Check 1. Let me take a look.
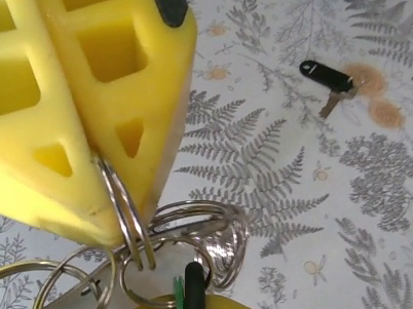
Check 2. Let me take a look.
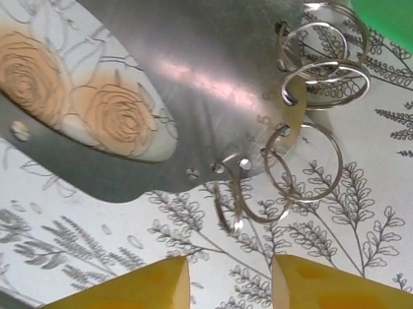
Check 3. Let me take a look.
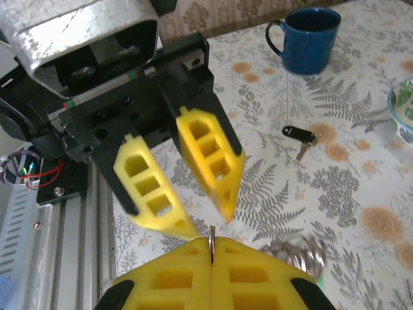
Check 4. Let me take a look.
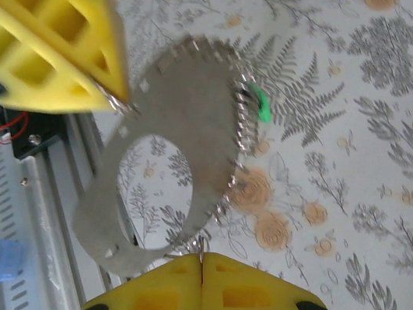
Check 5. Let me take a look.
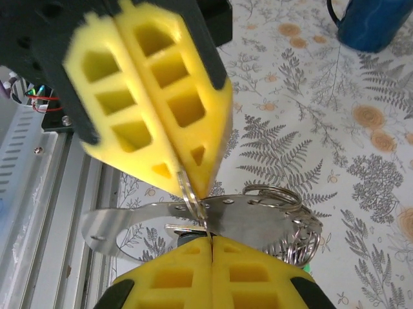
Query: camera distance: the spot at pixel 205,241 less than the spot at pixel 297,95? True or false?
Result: True
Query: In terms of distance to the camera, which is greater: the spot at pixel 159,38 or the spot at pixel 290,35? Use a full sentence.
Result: Of the spot at pixel 159,38 and the spot at pixel 290,35, the camera is farther from the spot at pixel 290,35.
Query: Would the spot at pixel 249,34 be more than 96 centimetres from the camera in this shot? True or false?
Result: False
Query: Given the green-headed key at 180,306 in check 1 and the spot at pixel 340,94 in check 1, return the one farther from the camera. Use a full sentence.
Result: Of the green-headed key at 180,306 in check 1 and the spot at pixel 340,94 in check 1, the camera is farther from the spot at pixel 340,94 in check 1.
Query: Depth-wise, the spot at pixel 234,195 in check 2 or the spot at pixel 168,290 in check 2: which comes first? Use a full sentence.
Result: Of the spot at pixel 234,195 in check 2 and the spot at pixel 168,290 in check 2, the one in front from the camera's view is the spot at pixel 168,290 in check 2.
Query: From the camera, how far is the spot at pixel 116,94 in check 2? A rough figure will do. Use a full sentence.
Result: From the lens, the spot at pixel 116,94 in check 2 is about 13 centimetres away.
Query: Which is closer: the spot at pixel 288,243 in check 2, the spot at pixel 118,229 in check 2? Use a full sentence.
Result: Between the spot at pixel 288,243 in check 2 and the spot at pixel 118,229 in check 2, the one more in the foreground is the spot at pixel 288,243 in check 2.
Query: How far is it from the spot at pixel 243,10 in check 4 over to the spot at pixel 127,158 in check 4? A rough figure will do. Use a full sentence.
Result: Measured in 3D, the distance from the spot at pixel 243,10 in check 4 to the spot at pixel 127,158 in check 4 is 21 centimetres.
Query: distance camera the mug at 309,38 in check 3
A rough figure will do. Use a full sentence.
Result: Along the camera's viewing axis, the mug at 309,38 in check 3 is 40 centimetres out.
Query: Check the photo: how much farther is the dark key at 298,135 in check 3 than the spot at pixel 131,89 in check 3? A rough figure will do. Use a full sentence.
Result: Measured from the camera, the dark key at 298,135 in check 3 sits behind the spot at pixel 131,89 in check 3 by 24 centimetres.
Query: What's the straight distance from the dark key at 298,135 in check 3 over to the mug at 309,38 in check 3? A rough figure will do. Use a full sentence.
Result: The vector from the dark key at 298,135 in check 3 to the mug at 309,38 in check 3 has a length of 16 centimetres.
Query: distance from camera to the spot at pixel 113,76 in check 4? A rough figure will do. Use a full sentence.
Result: The camera sees the spot at pixel 113,76 in check 4 at a depth of 10 centimetres.
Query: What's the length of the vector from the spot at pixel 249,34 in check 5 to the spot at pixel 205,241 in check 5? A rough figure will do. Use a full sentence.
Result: The distance separating the spot at pixel 249,34 in check 5 and the spot at pixel 205,241 in check 5 is roughly 43 centimetres.
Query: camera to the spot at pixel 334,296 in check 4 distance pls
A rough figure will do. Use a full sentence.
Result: Measured from the camera, the spot at pixel 334,296 in check 4 is 23 centimetres away.
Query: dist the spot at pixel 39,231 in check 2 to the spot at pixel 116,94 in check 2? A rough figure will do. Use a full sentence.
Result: Between the spot at pixel 39,231 in check 2 and the spot at pixel 116,94 in check 2, the distance is 8 centimetres.
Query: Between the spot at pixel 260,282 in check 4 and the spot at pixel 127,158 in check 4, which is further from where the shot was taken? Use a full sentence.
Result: Of the spot at pixel 127,158 in check 4 and the spot at pixel 260,282 in check 4, the camera is farther from the spot at pixel 127,158 in check 4.
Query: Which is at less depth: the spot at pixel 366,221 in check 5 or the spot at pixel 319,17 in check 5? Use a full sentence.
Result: Of the spot at pixel 319,17 in check 5 and the spot at pixel 366,221 in check 5, the one nearer the lens is the spot at pixel 366,221 in check 5.
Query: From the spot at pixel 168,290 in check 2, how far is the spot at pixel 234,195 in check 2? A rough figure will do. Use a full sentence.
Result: The actual distance between the spot at pixel 168,290 in check 2 and the spot at pixel 234,195 in check 2 is close to 6 centimetres.
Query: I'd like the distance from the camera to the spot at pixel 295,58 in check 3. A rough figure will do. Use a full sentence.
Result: The z-distance from the camera to the spot at pixel 295,58 in check 3 is 44 centimetres.
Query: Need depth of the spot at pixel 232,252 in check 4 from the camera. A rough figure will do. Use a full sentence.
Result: The depth of the spot at pixel 232,252 in check 4 is 26 centimetres.
